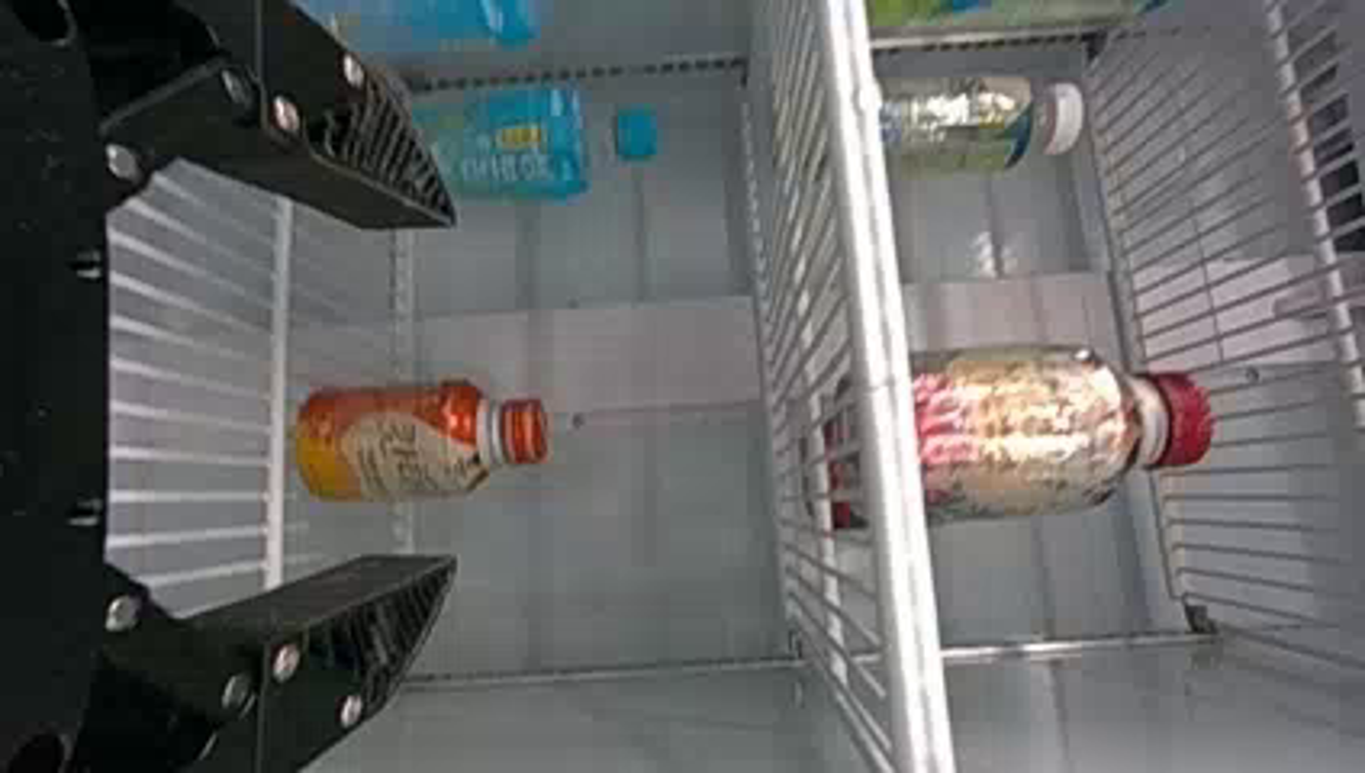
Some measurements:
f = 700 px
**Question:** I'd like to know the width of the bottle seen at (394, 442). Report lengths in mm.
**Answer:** About 57mm

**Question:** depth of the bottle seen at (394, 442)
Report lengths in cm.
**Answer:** About 36.8cm

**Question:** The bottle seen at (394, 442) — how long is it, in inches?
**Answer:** About 5.3in

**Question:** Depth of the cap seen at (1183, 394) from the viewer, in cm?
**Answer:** About 26.0cm

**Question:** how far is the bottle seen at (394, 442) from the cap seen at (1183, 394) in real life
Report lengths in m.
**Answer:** About 0.359m

